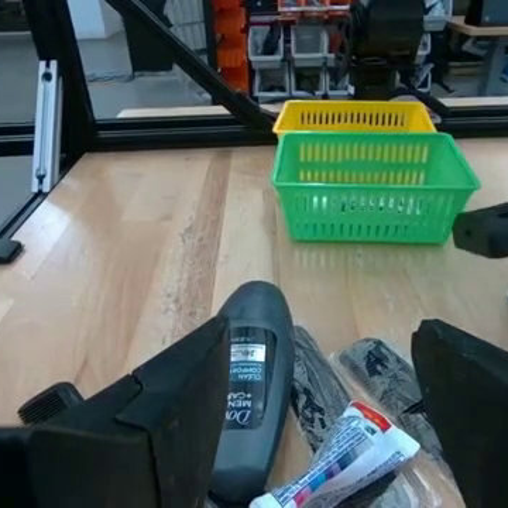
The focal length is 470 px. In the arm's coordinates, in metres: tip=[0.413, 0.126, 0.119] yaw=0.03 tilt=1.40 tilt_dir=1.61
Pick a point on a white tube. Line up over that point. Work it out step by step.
White tube: pixel (366, 449)
Spot straight below the gripper: below the picture
Error right in the picture ≈ 0.021 m
Error up in the picture ≈ 0.043 m
Picture right, in the arm's axes = (cos(yaw), sin(yaw)) = (cos(0.03), sin(0.03)) = (1.000, 0.030)
Picture up, in the arm's axes = (-sin(yaw), cos(yaw)) = (-0.030, 1.000)
Move = error right × picture right + error up × picture up = 0.021 × (1.000, 0.030) + 0.043 × (-0.030, 1.000) = (0.020, 0.044) m
Target = tip + move = (0.413, 0.126) + (0.020, 0.044) = (0.433, 0.170) m
Distance to move = √(0.020² + 0.044²) = 0.048 m
Lined up already (within 0.02 m)? 0.048 ≥ 0.02, so no
